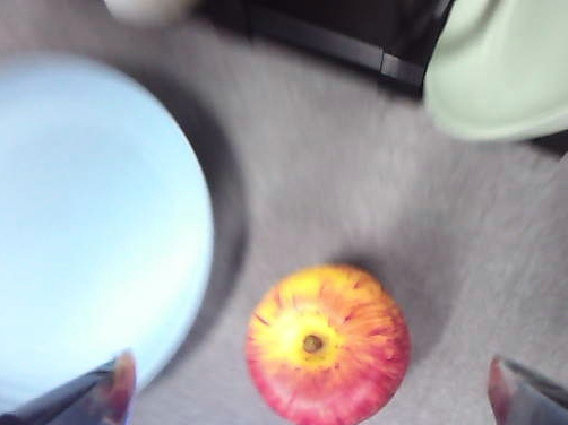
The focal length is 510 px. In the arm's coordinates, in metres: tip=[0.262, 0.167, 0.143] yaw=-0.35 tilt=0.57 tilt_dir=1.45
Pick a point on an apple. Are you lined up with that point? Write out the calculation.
Apple: pixel (329, 345)
Spot straight below the gripper: (337, 367)
Gap right in the image ≈ -0.003 m
Gap up in the image ≈ 0.008 m
Image right, in the arm's axes = (cos(yaw), sin(yaw)) = (cos(-0.35), sin(-0.35)) = (0.939, -0.343)
Image up, in the arm's axes = (-sin(yaw), cos(yaw)) = (0.343, 0.939)
Move = gap right × image right + gap up × image up = -0.003 × (0.939, -0.343) + 0.008 × (0.343, 0.939) = (0.000, 0.009) m
Target = tip + move = (0.262, 0.167) + (0.000, 0.009) = (0.262, 0.176) m
Length of the move = √(0.000² + 0.009²) = 0.009 m
Lined up (within 0.02 m)? 0.009 < 0.02, so yes
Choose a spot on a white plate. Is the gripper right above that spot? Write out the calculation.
White plate: pixel (80, 214)
Spot straight below the gripper: (337, 367)
Gap right in the image ≈ -0.152 m
Gap up in the image ≈ 0.084 m
Image right, in the arm's axes = (cos(yaw), sin(yaw)) = (cos(-0.35), sin(-0.35)) = (0.939, -0.343)
Image up, in the arm's axes = (-sin(yaw), cos(yaw)) = (0.343, 0.939)
Move = gap right × image right + gap up × image up = -0.152 × (0.939, -0.343) + 0.084 × (0.343, 0.939) = (-0.114, 0.131) m
Target = tip + move = (0.262, 0.167) + (-0.114, 0.131) = (0.148, 0.298) m
Length of the move = √((-0.114)² + 0.131²) = 0.174 m
Lined up (within 0.02 m)? 0.174 ≥ 0.02, so no
